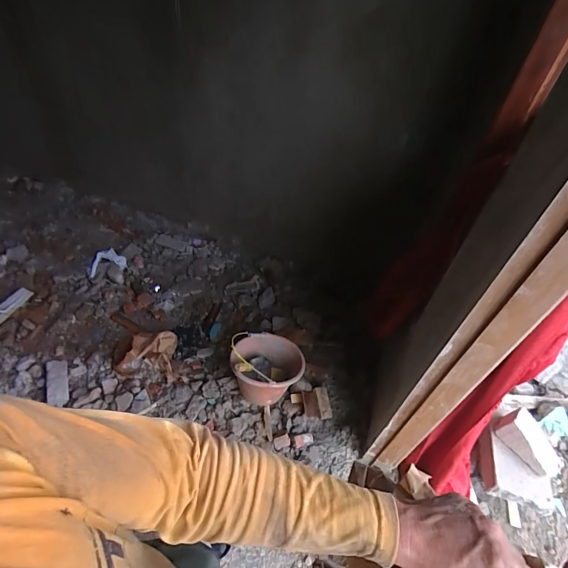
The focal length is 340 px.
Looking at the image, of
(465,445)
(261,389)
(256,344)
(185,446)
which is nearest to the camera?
(185,446)

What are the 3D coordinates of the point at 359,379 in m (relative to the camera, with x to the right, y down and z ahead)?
(0.325, 0.409, 1.466)

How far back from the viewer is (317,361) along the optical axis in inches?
62.07

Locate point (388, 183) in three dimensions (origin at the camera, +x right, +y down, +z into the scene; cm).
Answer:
(54.1, -51.9, 176.9)

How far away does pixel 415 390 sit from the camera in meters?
0.88

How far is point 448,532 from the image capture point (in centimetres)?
29.3

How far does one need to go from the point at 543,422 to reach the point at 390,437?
0.80 meters

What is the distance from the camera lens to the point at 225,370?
1.50 metres

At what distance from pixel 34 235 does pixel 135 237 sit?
541mm

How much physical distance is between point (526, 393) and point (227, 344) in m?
1.33

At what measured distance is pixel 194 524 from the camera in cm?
30.6

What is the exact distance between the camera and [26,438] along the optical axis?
0.22 metres

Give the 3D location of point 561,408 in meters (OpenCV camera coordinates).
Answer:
(1.159, 0.522, 1.431)

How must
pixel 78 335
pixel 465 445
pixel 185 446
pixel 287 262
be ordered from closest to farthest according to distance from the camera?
pixel 185 446
pixel 465 445
pixel 78 335
pixel 287 262

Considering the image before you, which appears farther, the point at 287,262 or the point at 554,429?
the point at 287,262

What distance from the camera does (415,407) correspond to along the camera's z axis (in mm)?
912

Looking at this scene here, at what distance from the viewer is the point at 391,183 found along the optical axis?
176.0 cm

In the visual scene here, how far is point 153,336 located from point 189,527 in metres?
1.27

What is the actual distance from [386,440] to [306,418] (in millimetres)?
366

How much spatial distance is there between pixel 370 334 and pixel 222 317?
0.74m

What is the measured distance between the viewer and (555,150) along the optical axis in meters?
0.55

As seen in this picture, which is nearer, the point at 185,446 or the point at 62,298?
the point at 185,446

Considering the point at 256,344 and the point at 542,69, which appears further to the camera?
the point at 256,344
